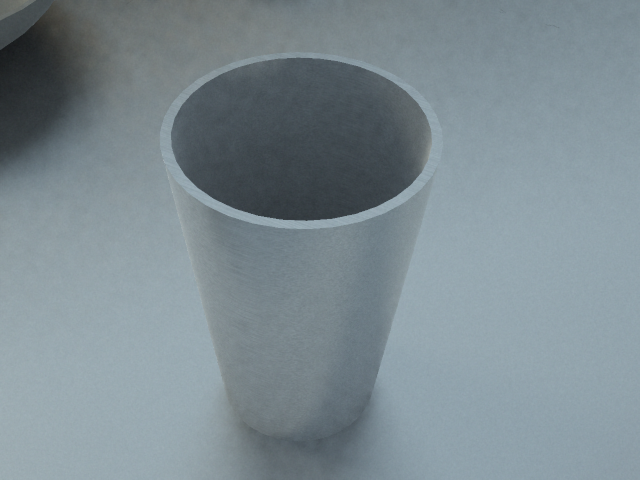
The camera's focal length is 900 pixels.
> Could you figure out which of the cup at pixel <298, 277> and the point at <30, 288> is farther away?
point at <30, 288>
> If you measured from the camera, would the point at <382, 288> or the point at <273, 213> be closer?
point at <382, 288>
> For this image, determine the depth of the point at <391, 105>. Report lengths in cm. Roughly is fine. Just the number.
27
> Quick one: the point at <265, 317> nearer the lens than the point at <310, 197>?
yes
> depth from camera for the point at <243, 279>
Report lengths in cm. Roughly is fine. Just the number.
24
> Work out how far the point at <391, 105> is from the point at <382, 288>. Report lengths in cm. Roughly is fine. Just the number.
6
